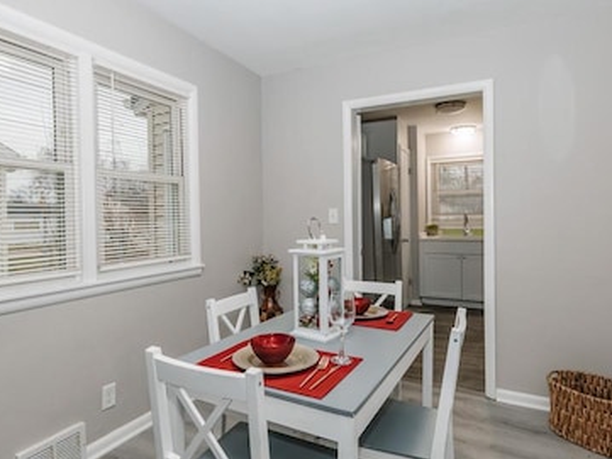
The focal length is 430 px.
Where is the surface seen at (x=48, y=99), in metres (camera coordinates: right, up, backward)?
(-1.23, 0.62, -1.97)

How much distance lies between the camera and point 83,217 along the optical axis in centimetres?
209

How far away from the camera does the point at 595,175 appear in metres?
2.61

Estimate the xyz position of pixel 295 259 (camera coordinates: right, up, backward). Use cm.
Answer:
(-5, -12, -176)

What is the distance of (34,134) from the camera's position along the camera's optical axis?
6.22 ft

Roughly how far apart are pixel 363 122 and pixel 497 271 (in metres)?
2.80

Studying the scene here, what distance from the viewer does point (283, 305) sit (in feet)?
11.8

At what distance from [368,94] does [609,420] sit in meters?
2.43

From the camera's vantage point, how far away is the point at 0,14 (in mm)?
1713

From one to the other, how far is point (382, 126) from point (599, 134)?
8.49 feet

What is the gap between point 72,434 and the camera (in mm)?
1987

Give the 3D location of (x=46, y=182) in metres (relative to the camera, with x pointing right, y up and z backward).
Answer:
(-1.23, 0.23, -1.95)

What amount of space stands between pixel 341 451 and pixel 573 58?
2.68 metres

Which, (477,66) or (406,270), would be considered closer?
(477,66)

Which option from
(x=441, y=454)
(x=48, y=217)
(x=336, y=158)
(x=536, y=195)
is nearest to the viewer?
(x=441, y=454)

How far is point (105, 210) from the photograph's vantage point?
2.24m

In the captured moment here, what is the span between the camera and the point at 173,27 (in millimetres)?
2648

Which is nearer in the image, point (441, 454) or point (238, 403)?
point (238, 403)

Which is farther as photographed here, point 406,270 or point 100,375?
point 406,270

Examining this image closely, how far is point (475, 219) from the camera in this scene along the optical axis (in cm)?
601

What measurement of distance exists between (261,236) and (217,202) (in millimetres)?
643

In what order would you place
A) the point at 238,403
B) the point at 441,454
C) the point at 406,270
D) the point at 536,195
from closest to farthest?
1. the point at 238,403
2. the point at 441,454
3. the point at 536,195
4. the point at 406,270

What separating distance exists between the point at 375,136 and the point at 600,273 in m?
2.90
